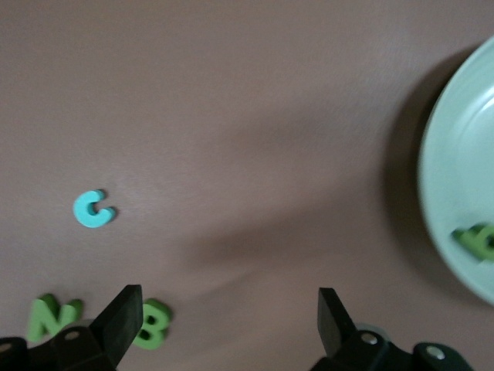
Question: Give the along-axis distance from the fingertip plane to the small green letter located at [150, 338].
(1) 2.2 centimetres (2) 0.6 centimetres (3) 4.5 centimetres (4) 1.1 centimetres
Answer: (3) 4.5 centimetres

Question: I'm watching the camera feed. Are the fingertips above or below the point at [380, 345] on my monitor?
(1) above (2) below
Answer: (1) above

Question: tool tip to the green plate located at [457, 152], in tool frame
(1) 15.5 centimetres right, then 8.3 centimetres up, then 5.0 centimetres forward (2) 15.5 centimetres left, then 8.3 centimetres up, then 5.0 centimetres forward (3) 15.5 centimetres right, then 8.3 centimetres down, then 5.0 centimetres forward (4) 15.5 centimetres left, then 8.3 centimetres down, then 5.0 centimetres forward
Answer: (1) 15.5 centimetres right, then 8.3 centimetres up, then 5.0 centimetres forward

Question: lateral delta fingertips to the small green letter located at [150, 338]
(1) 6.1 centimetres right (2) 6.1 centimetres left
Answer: (2) 6.1 centimetres left

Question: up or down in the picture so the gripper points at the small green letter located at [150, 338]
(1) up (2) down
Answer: (2) down

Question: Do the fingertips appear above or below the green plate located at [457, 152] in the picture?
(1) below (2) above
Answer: (1) below

